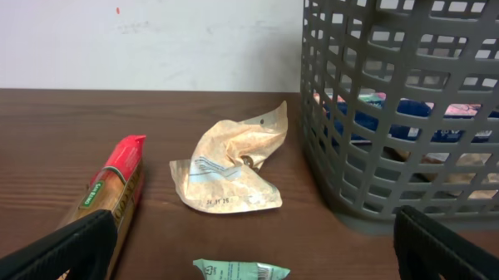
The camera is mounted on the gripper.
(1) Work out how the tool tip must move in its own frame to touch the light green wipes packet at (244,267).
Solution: Right by 0.2 cm, down by 13.1 cm, forward by 8.2 cm.
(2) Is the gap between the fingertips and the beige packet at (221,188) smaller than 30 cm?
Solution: Yes.
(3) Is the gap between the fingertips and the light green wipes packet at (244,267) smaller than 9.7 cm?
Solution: No.
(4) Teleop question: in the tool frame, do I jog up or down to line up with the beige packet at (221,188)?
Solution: Down.
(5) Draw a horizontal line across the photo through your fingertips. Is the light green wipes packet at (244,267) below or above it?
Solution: Below.
